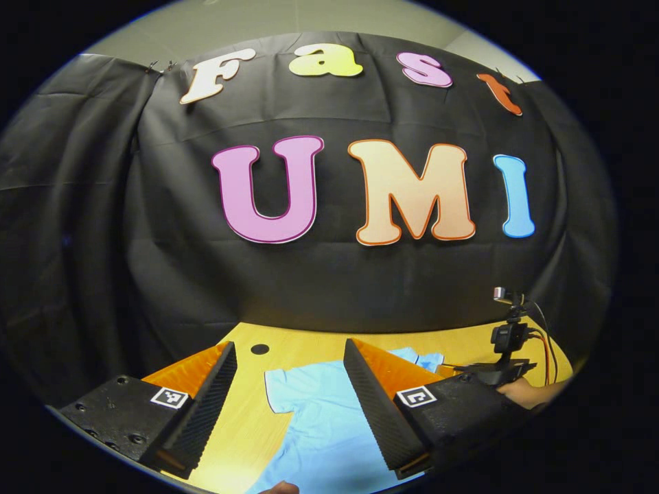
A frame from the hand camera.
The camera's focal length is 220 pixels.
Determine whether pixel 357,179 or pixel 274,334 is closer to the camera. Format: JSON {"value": "pixel 357,179"}
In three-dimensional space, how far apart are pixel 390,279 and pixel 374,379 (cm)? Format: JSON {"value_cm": 48.6}
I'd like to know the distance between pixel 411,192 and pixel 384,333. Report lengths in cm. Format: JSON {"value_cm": 46.1}
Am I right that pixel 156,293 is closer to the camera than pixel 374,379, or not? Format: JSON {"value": false}
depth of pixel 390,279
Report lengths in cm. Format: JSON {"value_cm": 55.6}
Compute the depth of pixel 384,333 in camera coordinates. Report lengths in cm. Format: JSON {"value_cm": 61.1}
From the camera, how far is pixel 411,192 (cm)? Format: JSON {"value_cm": 49.5}
